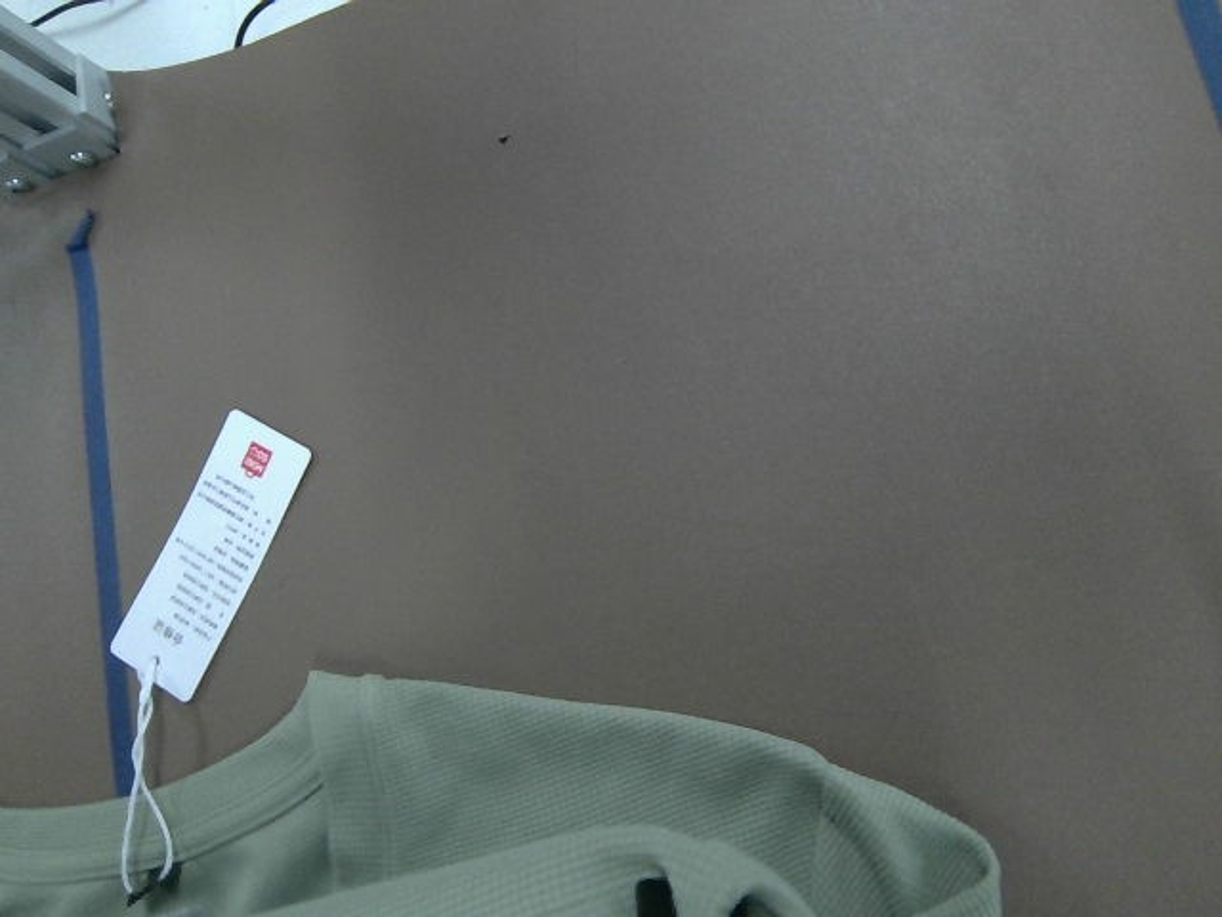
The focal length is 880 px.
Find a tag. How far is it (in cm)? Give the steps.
Pixel: (180, 616)
Opposite edges: (159, 657), (274, 432)
Size in pixels = sqrt((274 - 159)^2 + (657 - 432)^2) = 253 px
True size ≈ 9.2 cm
Depth = focal length * true size / size in pixels = 880 * 9.2 / 253 = 32.0 cm
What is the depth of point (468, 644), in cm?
29.0
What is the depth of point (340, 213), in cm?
32.9
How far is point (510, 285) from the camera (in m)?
0.305
